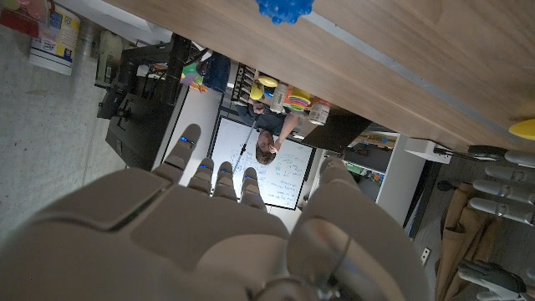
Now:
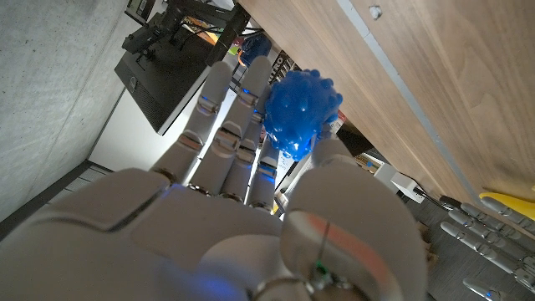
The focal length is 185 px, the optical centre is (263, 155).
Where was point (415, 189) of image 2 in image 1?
[435, 150]
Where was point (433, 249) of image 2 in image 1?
hidden
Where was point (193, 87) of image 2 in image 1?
[169, 127]
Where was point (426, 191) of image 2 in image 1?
[450, 148]
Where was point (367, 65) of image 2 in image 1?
[305, 34]
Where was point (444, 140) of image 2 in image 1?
[433, 81]
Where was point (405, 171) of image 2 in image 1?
[416, 135]
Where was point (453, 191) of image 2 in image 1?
[478, 136]
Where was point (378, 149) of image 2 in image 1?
[376, 121]
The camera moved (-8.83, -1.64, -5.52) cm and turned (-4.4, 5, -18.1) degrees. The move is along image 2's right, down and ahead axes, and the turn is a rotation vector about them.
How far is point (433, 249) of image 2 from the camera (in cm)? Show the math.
Match in image 1: hidden, so can't triangulate
Estimated depth: about 149.3 cm
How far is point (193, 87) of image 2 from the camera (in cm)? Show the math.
Match in image 1: (169, 127)
Lens distortion: small, but non-square pixels can throw off triangulation
Estimated depth: about 68.0 cm
